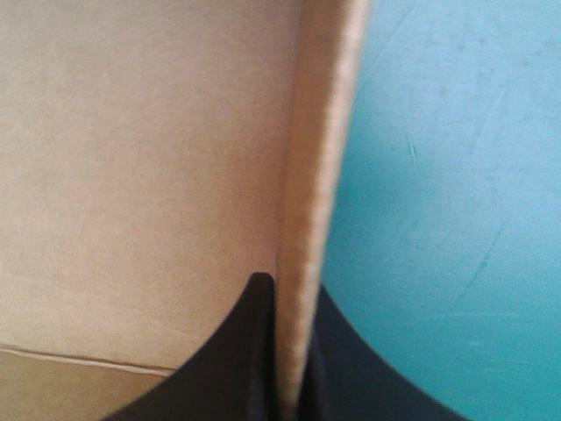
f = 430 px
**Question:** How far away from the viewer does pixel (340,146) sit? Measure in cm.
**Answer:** It's roughly 16.2 cm from the lens.

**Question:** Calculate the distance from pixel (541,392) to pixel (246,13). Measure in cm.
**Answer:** Approximately 19.3 cm.

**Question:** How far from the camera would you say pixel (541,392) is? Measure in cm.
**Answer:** 18.3 cm, roughly.

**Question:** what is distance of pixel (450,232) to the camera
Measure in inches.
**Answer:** 6.6 in from the camera.

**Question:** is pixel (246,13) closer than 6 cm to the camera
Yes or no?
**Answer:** no

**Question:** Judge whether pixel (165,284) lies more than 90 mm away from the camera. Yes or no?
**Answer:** yes

